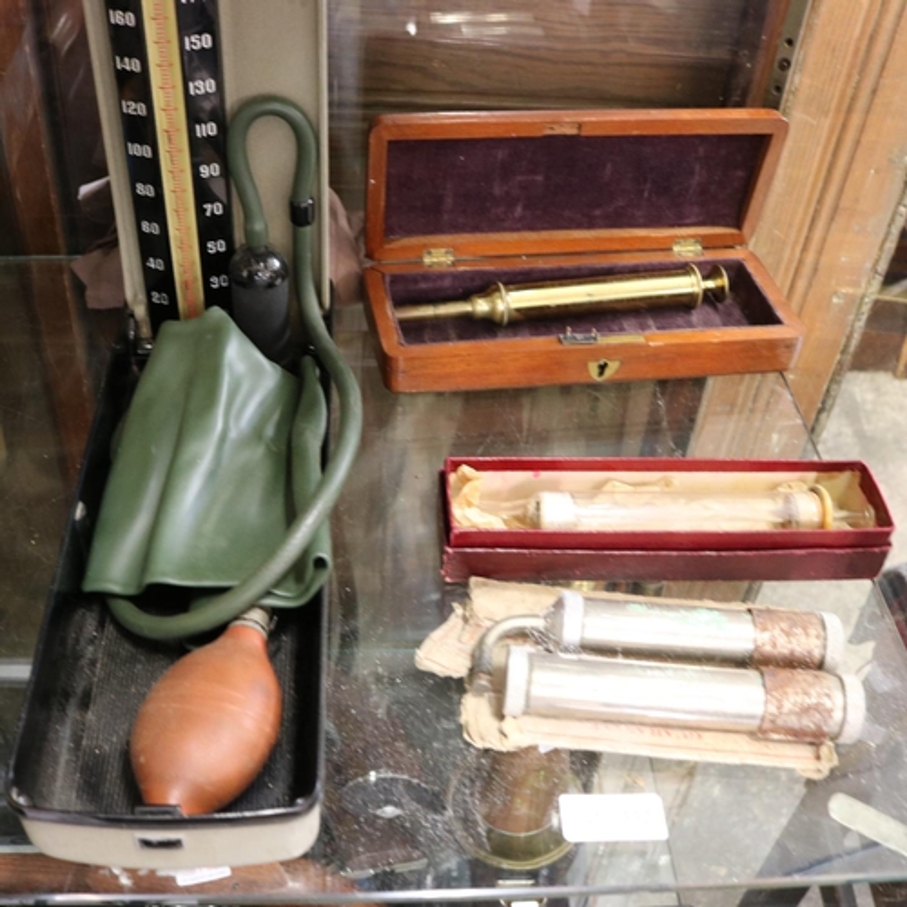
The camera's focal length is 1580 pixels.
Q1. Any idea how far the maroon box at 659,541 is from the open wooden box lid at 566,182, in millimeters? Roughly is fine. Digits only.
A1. 182

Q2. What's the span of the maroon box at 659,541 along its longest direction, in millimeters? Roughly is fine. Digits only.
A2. 163

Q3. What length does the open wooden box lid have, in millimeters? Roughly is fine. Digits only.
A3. 172

